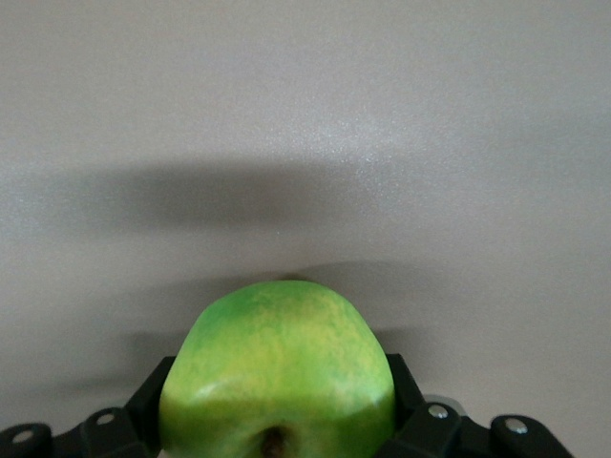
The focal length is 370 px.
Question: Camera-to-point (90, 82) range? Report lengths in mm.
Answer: 155

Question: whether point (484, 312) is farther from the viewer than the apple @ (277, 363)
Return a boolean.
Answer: true

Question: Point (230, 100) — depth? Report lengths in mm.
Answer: 158

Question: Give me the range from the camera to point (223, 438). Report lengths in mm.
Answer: 105

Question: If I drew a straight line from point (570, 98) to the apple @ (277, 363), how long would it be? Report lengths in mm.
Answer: 168

